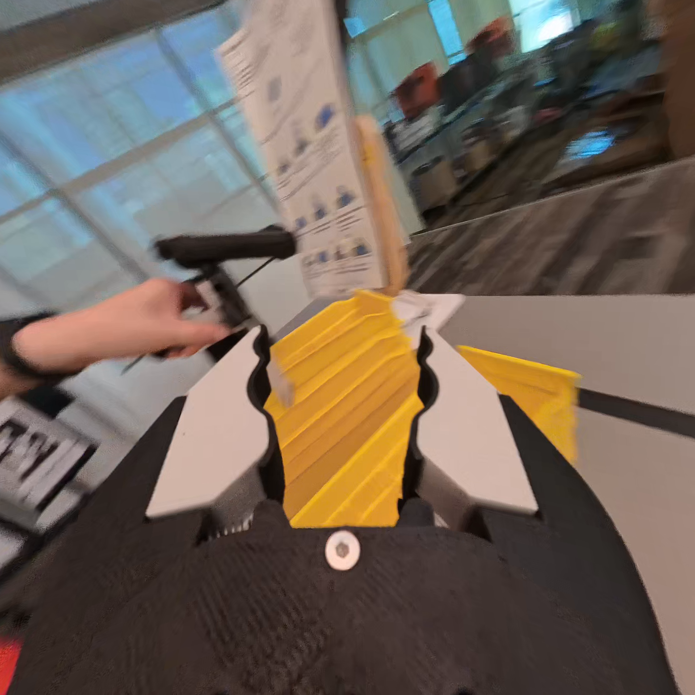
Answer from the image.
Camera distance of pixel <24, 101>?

Roughly 2170 millimeters from the viewpoint.

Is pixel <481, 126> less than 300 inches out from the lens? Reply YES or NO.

YES

